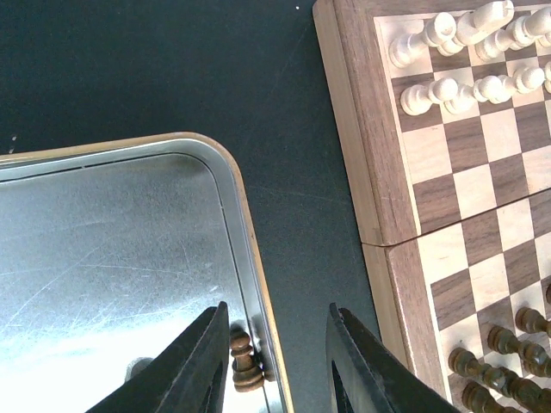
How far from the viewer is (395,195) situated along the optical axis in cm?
18.4

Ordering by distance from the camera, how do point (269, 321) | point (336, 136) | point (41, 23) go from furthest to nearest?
point (336, 136) → point (41, 23) → point (269, 321)

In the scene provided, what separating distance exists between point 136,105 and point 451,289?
0.658ft

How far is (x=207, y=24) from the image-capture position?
173 mm

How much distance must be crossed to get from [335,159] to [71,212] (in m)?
0.14

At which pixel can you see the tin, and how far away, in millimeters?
(244, 206), 124 millimeters

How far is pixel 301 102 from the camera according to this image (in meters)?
0.19

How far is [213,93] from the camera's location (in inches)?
6.86

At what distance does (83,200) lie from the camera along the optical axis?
0.501ft

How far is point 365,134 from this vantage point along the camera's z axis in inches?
7.02

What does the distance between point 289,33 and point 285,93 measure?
0.112 feet

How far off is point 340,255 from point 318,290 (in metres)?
0.02

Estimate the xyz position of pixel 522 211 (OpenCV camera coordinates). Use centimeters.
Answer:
(16.0, 0.2, 21.8)

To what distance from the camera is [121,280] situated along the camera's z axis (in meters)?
0.16

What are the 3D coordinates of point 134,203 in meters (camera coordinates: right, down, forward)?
(-0.068, -0.002, 0.160)

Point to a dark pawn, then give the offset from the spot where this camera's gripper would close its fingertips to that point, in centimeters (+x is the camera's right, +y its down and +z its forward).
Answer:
(244, 361), offset (-1.7, 4.4, 7.4)

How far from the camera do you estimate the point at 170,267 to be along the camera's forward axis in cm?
16.6

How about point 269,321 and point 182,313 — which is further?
point 182,313

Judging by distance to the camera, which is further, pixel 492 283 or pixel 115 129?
pixel 492 283
